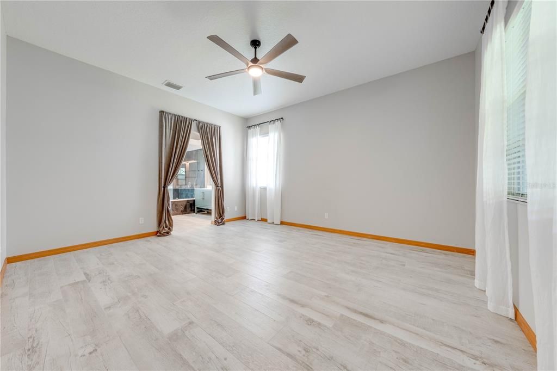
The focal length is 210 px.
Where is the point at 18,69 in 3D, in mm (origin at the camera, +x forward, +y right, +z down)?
(2736, -3457, -1535)

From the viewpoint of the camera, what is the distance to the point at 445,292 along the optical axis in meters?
1.96

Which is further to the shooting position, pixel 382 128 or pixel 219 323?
pixel 382 128

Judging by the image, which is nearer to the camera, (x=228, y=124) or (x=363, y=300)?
(x=363, y=300)

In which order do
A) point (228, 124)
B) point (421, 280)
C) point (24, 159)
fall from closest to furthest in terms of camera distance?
point (421, 280) < point (24, 159) < point (228, 124)

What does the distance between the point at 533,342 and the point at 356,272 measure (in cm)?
132

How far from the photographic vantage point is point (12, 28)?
2.52m

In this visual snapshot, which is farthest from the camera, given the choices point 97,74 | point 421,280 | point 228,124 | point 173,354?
point 228,124

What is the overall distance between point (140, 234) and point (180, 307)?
9.23 feet

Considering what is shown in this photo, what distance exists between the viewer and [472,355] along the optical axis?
1243 mm

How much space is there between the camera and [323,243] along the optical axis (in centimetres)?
354

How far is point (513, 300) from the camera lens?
64.7 inches

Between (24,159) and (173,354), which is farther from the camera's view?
(24,159)

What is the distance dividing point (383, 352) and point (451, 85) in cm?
371

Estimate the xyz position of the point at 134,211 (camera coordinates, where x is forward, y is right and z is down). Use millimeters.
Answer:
(3844, -2684, 482)

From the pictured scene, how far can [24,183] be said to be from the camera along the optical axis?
2.78 metres

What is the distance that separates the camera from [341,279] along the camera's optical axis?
2.21m

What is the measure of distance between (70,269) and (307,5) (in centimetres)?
407

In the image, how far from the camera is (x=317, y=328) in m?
1.48

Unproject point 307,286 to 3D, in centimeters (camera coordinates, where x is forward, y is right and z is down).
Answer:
(207, 29, 101)

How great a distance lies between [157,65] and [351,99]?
349 centimetres

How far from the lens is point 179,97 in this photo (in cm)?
447

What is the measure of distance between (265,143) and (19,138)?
4.28 metres
